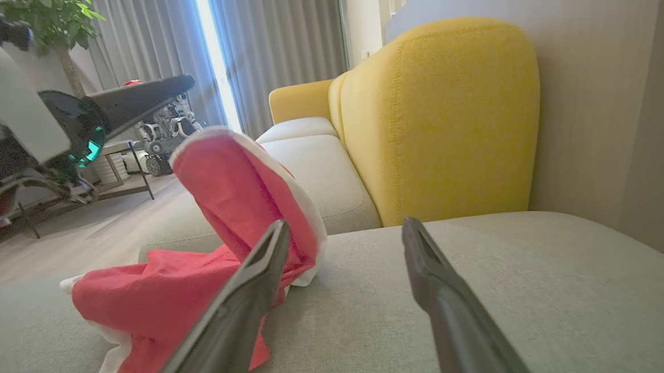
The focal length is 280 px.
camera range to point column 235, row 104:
3.64 metres
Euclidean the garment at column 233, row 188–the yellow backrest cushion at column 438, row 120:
0.39 metres
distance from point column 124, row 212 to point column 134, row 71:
2.30 metres
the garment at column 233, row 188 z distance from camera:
0.26 metres
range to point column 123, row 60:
3.41 metres
